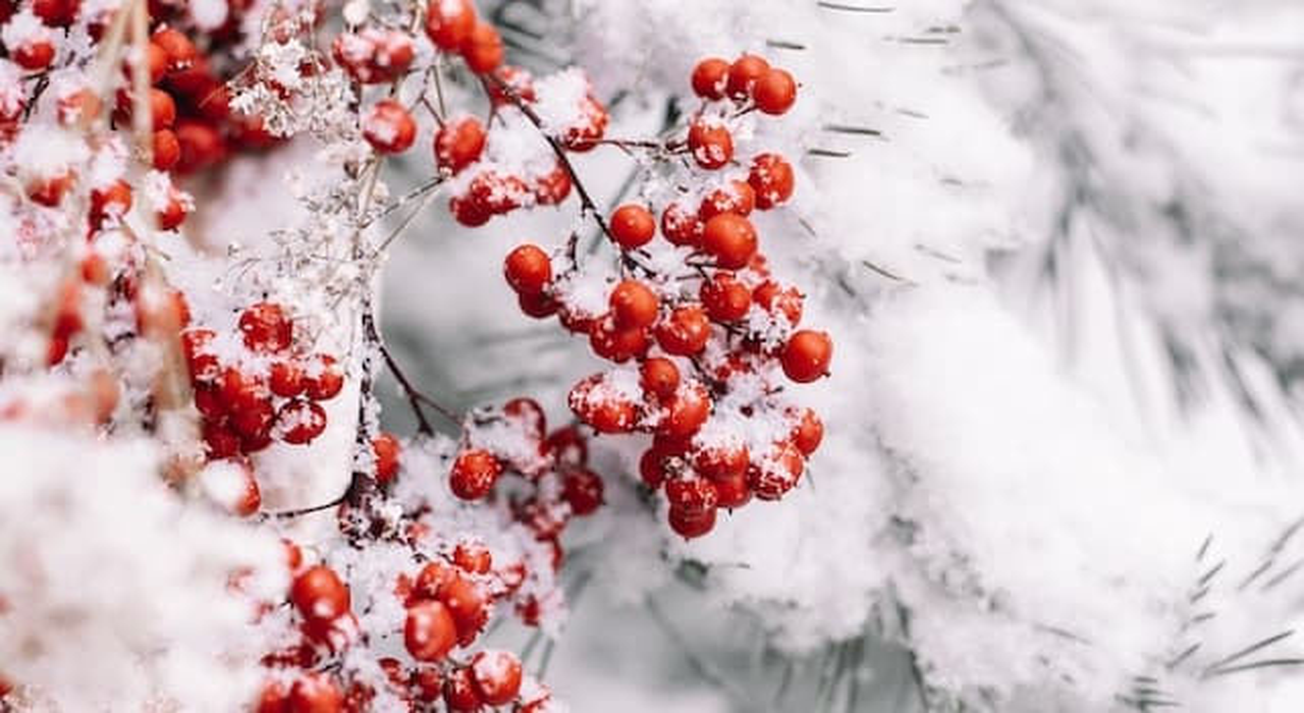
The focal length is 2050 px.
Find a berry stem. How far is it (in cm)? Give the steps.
Pixel: (557, 151)
Opposite edges: (496, 76), (614, 239)
Span in the image = √((614 − 496)² + (239 − 76)²) = 201 px
True span ≈ 3.4 cm
Depth = focal length × true span / span in the image = 2050 × 3.4 / 201 = 34.7 cm
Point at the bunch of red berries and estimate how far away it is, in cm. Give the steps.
Pixel: (695, 316)
Opposite edges: (691, 536), (699, 64)
Span in the image = √((699 − 691)² + (536 − 64)²) = 472 px
True span ≈ 8.0 cm
Depth = focal length × true span / span in the image = 2050 × 8.0 / 472 = 34.7 cm
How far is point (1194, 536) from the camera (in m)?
0.414
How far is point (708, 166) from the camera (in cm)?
34.4
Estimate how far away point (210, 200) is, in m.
0.393
